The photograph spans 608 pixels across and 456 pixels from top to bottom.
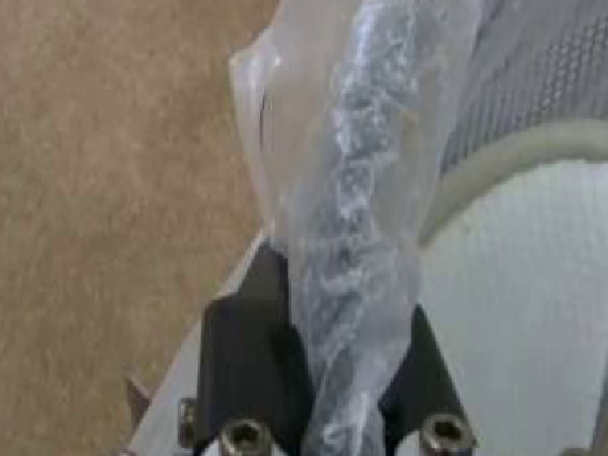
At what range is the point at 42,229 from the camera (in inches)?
19.68

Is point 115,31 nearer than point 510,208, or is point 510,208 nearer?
point 510,208

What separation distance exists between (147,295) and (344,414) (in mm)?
419

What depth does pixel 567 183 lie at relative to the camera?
0.183 metres

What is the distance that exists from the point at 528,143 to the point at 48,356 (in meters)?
0.380

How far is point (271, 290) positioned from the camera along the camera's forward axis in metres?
0.129

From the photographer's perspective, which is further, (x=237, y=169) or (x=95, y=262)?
(x=237, y=169)

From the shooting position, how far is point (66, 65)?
580 millimetres

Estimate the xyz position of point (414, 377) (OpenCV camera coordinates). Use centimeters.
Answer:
(1.9, 2.0, 11.4)

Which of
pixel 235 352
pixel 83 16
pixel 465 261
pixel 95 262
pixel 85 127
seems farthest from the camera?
pixel 83 16

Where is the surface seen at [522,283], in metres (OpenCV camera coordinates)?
(0.059, 0.012, 0.181)

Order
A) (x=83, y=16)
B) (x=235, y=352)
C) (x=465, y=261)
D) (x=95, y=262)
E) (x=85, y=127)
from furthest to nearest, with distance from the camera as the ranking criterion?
1. (x=83, y=16)
2. (x=85, y=127)
3. (x=95, y=262)
4. (x=465, y=261)
5. (x=235, y=352)

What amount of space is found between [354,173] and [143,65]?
533mm

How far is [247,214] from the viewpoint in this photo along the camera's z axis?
0.574 metres

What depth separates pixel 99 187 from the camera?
1.756 ft

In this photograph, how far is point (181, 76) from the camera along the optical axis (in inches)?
24.50

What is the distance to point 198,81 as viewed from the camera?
62.6 centimetres

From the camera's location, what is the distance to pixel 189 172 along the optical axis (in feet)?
1.881

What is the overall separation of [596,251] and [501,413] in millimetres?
42

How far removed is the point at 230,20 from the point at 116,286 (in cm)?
27.4

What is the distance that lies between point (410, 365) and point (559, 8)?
0.286ft

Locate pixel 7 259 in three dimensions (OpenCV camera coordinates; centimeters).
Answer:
(-22.9, 1.8, 47.8)

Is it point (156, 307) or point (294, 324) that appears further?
point (156, 307)
